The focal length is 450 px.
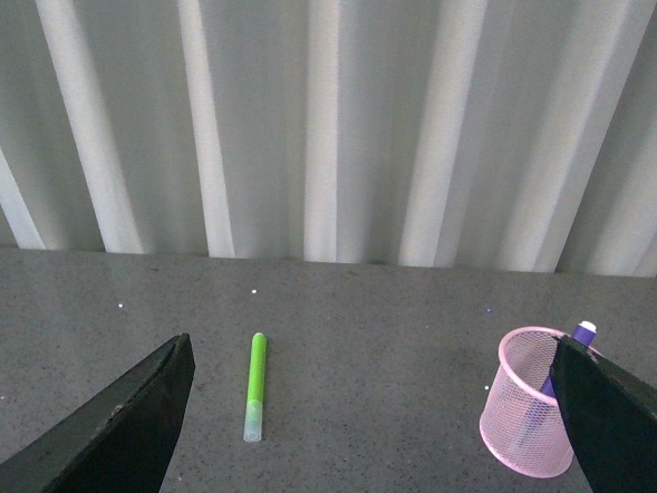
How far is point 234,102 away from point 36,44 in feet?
0.839

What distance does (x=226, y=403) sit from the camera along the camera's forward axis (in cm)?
43.2

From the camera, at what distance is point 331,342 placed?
1.688ft

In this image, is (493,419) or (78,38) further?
(78,38)

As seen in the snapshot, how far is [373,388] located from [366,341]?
2.86 inches

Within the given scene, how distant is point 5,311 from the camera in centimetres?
54.3

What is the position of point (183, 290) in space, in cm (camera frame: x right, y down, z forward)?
(-19.4, 5.9, 59.2)

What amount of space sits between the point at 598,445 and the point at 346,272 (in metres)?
0.567

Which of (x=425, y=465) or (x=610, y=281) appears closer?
(x=425, y=465)

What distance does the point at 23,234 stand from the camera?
65.9 cm

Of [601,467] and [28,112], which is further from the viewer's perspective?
[28,112]

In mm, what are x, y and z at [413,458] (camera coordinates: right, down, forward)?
(75, 189, 387)

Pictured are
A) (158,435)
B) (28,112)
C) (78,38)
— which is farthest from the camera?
(28,112)

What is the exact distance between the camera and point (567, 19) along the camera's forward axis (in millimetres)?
515

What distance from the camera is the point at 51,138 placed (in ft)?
2.035

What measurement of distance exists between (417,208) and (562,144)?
19.9 cm

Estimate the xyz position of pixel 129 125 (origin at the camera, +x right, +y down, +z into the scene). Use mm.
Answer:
(-260, -158, 585)

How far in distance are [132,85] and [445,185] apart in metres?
0.425

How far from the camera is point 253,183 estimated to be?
0.624 meters

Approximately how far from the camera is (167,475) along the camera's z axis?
1.190 feet

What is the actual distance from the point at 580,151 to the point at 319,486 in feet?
1.656

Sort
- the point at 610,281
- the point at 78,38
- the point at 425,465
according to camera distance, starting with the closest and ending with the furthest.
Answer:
the point at 425,465, the point at 78,38, the point at 610,281

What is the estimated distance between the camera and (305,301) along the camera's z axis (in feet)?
1.914
